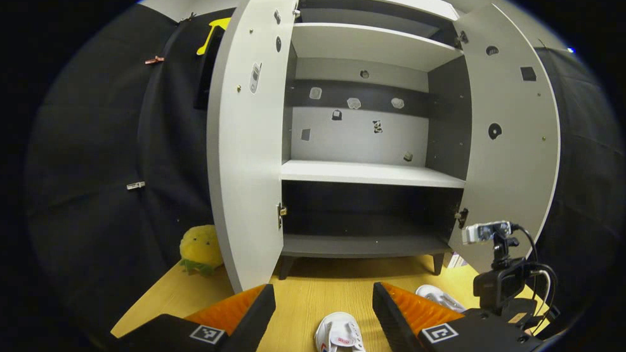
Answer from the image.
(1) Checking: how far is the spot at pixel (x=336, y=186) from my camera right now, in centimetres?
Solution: around 66.6 centimetres
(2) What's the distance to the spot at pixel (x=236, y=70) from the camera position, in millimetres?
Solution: around 175 millimetres
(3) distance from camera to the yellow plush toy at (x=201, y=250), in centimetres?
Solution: around 46.5 centimetres
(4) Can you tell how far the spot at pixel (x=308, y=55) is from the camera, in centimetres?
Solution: around 59.2 centimetres
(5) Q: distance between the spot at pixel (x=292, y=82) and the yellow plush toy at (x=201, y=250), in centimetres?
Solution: around 61.0 centimetres
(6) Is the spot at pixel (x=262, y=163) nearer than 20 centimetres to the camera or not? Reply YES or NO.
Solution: NO
